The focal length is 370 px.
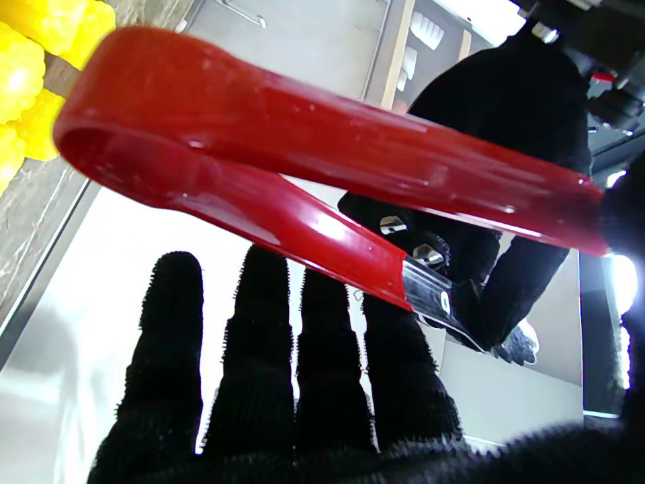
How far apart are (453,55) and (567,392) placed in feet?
3.399

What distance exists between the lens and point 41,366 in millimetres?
512

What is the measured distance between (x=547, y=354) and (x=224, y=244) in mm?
902

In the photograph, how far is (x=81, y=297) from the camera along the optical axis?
553 mm

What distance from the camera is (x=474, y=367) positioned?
0.851 metres

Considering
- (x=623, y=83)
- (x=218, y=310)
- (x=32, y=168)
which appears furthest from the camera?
(x=218, y=310)

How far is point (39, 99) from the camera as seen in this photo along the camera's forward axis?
0.783ft

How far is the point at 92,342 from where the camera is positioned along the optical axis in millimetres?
545

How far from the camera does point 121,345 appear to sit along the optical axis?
22.04 inches

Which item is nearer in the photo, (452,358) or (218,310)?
(218,310)

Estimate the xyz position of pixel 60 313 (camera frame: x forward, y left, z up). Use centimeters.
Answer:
(53.7, 37.3, -10.2)

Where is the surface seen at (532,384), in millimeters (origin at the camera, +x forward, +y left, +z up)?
(918, -541, -365)

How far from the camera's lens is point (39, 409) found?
50.0cm

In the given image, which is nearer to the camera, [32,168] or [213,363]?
[32,168]

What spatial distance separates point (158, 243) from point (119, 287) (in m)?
0.090

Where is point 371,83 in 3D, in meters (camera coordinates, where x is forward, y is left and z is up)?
(0.924, -0.124, 0.401)

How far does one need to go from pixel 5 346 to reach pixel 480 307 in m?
0.563

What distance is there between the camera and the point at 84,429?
1.690 feet

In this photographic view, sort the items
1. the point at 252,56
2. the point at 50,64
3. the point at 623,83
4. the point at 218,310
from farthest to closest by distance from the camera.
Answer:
the point at 252,56 > the point at 218,310 > the point at 50,64 > the point at 623,83

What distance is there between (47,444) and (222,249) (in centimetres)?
35.5

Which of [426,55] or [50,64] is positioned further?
[426,55]

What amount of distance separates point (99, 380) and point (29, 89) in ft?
1.556

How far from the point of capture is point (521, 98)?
0.515ft
